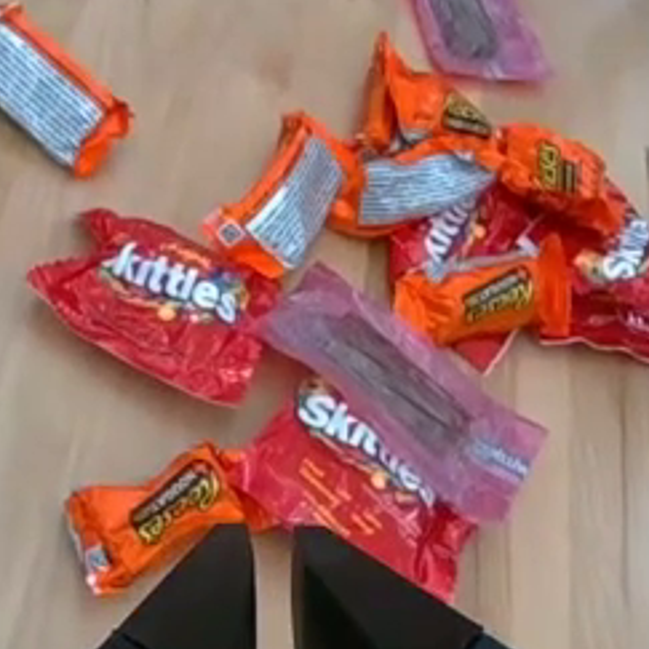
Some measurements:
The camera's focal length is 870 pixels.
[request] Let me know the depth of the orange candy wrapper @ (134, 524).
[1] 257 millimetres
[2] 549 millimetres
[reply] 1
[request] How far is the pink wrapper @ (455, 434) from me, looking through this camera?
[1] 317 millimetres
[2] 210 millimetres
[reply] 1
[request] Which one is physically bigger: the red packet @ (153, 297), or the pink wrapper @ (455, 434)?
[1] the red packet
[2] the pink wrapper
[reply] 2
